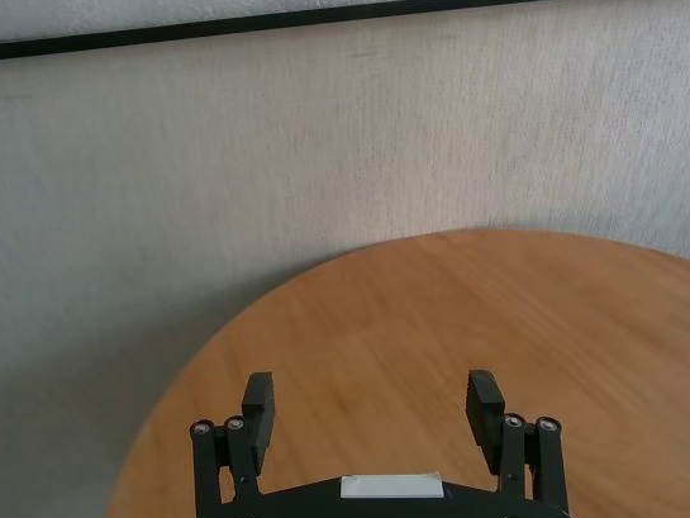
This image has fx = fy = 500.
[INFO] camera-to-spot at [652, 251] distance: 508 mm
[INFO] estimated depth of the spot at [679, 471]: 320 mm
[INFO] real distance the spot at [239, 80] to the spot at [160, 29]: 79 mm
[INFO] lens-to-spot at [160, 29] distance: 377 mm
[INFO] the spot at [679, 471] → the spot at [652, 251] length: 258 mm
[INFO] the spot at [239, 80] distance to camera: 435 mm
